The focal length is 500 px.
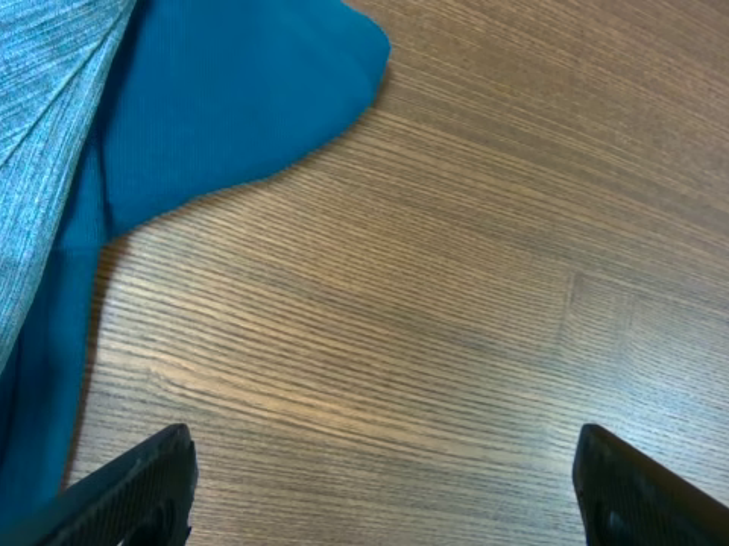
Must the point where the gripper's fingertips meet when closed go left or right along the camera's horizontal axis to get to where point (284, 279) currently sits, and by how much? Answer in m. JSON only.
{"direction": "left", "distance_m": 0.035}

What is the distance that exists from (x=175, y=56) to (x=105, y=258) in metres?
0.08

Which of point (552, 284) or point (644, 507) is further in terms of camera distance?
point (552, 284)

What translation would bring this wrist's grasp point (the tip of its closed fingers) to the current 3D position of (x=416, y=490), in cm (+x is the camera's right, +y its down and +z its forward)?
(1.7, 5.5, 10.3)

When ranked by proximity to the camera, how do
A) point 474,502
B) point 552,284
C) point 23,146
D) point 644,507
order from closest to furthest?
point 644,507, point 23,146, point 474,502, point 552,284

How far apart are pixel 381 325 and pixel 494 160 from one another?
95 millimetres

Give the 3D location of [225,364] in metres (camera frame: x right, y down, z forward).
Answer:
(-0.052, 0.034, 0.187)

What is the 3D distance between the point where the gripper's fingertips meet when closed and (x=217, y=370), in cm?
10.8

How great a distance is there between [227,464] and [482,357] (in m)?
0.11

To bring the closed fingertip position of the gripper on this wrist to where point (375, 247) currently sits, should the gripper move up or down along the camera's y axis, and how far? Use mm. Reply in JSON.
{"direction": "up", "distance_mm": 44}

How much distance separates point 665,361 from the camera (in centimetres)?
23.9

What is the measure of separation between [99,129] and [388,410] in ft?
0.48

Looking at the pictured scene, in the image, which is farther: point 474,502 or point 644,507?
point 474,502

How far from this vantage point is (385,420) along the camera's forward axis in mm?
199

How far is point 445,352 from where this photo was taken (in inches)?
8.25

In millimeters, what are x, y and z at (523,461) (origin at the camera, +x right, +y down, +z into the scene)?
(70, 83, 212)

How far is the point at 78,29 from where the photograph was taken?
0.515 feet

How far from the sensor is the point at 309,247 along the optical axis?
0.659 ft

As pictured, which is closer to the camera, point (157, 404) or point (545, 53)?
point (157, 404)

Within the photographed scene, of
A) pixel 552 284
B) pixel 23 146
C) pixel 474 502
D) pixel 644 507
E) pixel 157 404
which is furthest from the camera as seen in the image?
pixel 552 284

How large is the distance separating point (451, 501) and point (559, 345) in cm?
8.5

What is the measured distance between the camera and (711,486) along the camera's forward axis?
0.24 metres

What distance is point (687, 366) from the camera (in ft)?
0.79

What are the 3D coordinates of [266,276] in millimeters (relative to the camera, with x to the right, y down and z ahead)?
(-38, 1, 195)

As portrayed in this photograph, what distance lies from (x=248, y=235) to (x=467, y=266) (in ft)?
0.31

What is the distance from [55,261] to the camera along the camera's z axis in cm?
16.1

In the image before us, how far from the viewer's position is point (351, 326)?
0.20m
